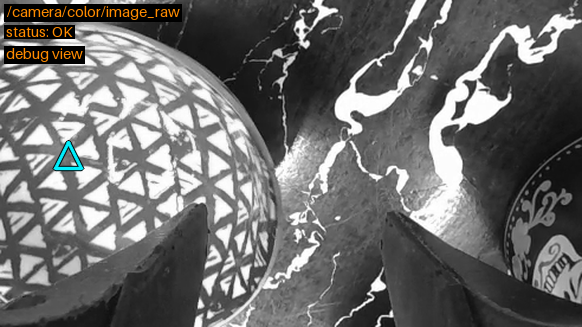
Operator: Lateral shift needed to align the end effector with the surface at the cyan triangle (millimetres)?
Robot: Left by 89 mm.
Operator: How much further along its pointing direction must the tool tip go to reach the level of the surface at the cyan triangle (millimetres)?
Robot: 38 mm.
